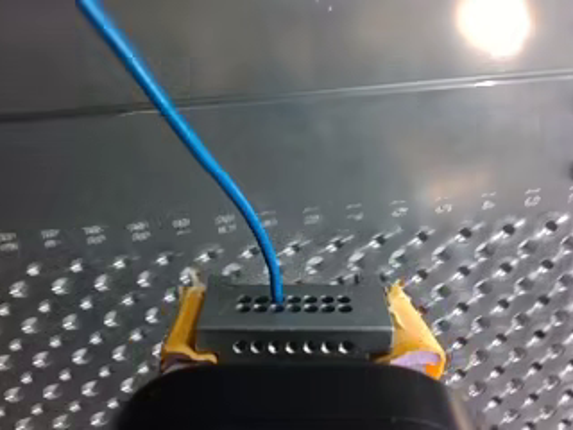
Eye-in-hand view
Tell me whether the black connector at <294, 316> is closer to the camera than pixel <205, 196>.
A: No
B: Yes
B

What's the depth of pixel <409, 310> in this frame?
A: 12.2 cm
B: 7.9 cm
A

What is the depth value of pixel <38, 330>?
A: 13.9 cm
B: 3.9 cm
C: 26.3 cm
D: 7.4 cm
C

how far pixel <335, 27> from pixel <409, 310>
A: 6.4 cm
B: 58.8 cm
C: 28.1 cm
D: 13.4 cm
D

Length of the straight line joining the black connector at <294, 316> and pixel <554, 117>?
A: 8.4 cm
B: 4.0 cm
C: 17.5 cm
C

Pixel <38, 330> from pixel <482, 199>, distance?
A: 6.4 cm
B: 11.9 cm
C: 40.7 cm
D: 22.0 cm
D

What distance separates pixel <88, 31> from the camera?
A: 67.4 cm
B: 37.9 cm
C: 21.3 cm
C

If I drew a straight line from pixel <205, 196> to pixel <88, 31>, how long would it be?
A: 8.0 cm
B: 5.4 cm
C: 2.4 cm
D: 3.6 cm
A

